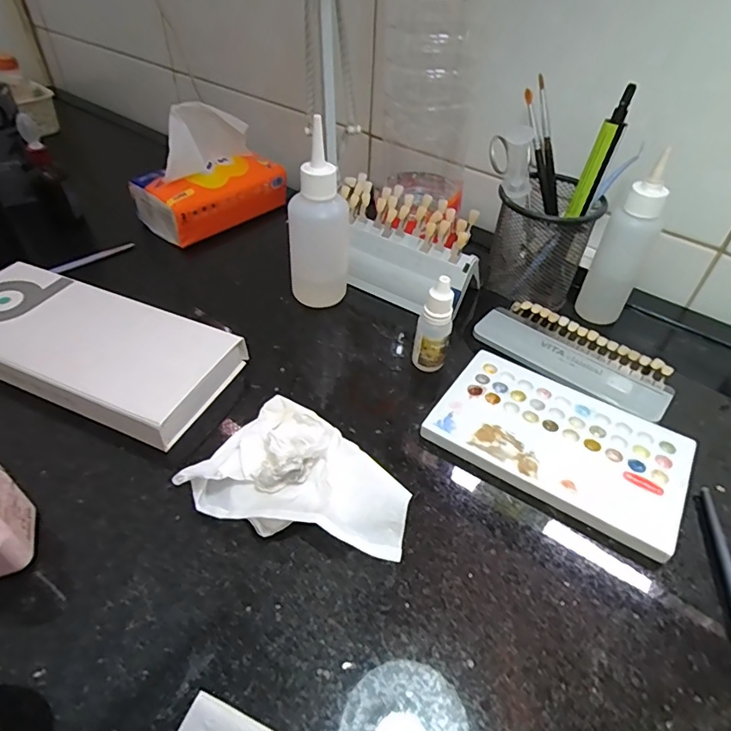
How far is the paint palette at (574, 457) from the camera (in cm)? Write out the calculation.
Edge pixels: (450, 384), (685, 507)
Real span ≈ 17.3 cm
Span in pixels = √((685 − 450)² + (507 − 384)²) = 265 px
Focal length ≈ 490 px
Distance = focal length × real span / span in pixels = 490 × 17.3 / 265 = 32.0 cm
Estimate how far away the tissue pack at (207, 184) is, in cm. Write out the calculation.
Edge pixels: (142, 224), (280, 165)
Real span ≈ 18.5 cm
Span in pixels = √((280 − 142)² + (224 − 165)²) = 150 px
Distance = focal length × real span / span in pixels = 490 × 18.5 / 150 = 60.4 cm
